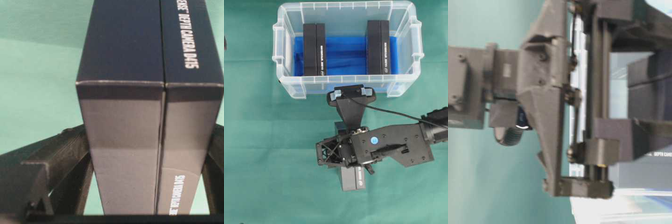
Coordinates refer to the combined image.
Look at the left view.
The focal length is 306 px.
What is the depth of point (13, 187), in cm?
8.0
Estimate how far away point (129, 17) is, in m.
0.121
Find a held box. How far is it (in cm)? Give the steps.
Location: (148, 105)
Edge pixels: (80, 106), (220, 106)
Apparent span = 220 − 80 = 140 px
Actual span ≈ 4.8 cm
Depth = focal length × actual span ÷ apparent span = 306 × 4.8 ÷ 140 = 10.5 cm
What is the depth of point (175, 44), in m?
0.111
